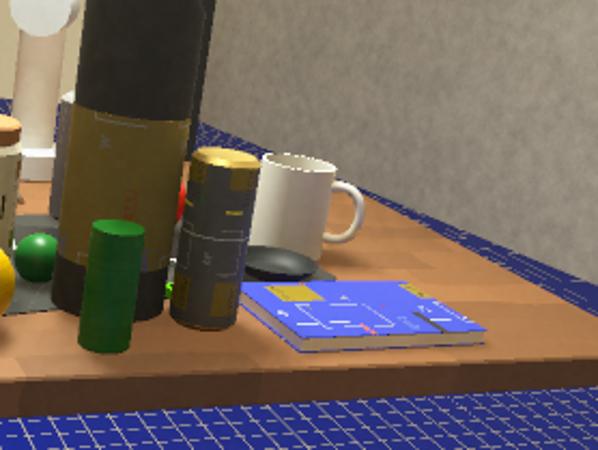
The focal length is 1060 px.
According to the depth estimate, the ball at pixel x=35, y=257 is 82 cm from the camera.
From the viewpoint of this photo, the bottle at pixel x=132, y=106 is 75 cm away.
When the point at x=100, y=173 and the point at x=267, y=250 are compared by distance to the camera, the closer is the point at x=100, y=173.
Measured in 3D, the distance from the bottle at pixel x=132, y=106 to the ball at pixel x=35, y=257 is 16 cm.
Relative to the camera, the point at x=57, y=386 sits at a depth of 68 cm.
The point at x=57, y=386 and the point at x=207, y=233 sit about 17 cm from each other.
